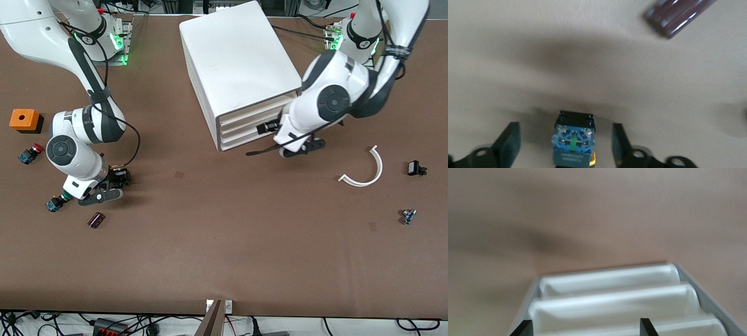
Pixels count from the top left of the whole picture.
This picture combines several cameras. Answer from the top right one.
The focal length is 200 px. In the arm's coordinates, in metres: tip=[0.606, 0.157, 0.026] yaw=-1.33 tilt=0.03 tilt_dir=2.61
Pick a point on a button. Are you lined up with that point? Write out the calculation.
Button: pixel (573, 141)
Spot straight below the gripper: (567, 128)
Error right in the image ≈ 0.005 m
Error up in the image ≈ -0.010 m
Image right, in the arm's axes = (cos(yaw), sin(yaw)) = (cos(-1.33), sin(-1.33)) = (0.238, -0.971)
Image up, in the arm's axes = (-sin(yaw), cos(yaw)) = (0.971, 0.238)
Move = error right × image right + error up × image up = 0.005 × (0.238, -0.971) + (-0.010) × (0.971, 0.238) = (-0.009, -0.007) m
Goal = tip + move = (0.606, 0.157) + (-0.009, -0.007) = (0.597, 0.150) m
Length of the move = √((-0.009)² + (-0.007)²) = 0.011 m
Lined up (within 0.02 m)? 0.011 < 0.02, so yes
